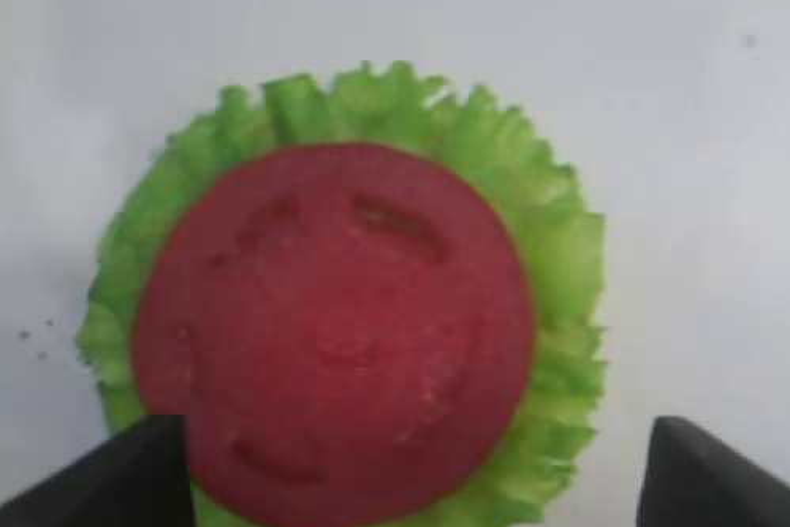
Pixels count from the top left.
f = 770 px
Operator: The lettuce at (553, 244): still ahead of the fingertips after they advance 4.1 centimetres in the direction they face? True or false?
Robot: true
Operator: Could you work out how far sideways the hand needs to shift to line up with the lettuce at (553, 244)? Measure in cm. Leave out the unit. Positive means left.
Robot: -2.9
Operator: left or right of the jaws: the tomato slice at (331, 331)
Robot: left
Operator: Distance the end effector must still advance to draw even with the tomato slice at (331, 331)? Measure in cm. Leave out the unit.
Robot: 4.0
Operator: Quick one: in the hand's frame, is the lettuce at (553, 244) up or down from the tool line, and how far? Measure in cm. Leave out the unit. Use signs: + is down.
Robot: -2.2
